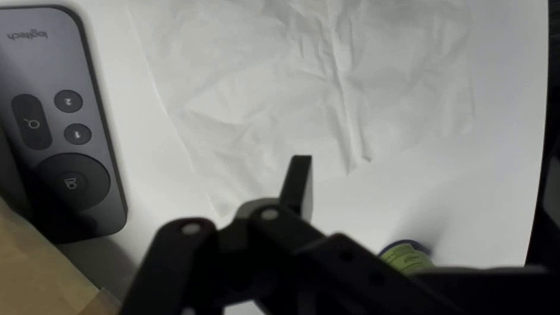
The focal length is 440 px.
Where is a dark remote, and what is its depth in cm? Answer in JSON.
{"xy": [32, 66], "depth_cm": 22.1}
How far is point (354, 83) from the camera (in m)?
0.29
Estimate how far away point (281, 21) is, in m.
0.26
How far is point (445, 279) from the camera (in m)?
0.09
